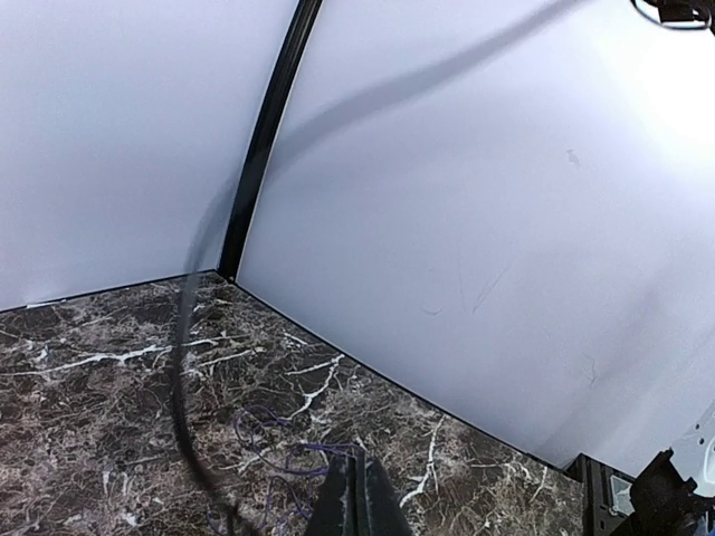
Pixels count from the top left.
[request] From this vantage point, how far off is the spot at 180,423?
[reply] Looks like 33.4 centimetres.
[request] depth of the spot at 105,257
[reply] I'd say 50.1 centimetres.
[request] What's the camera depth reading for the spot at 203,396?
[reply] 38.2 centimetres from the camera.
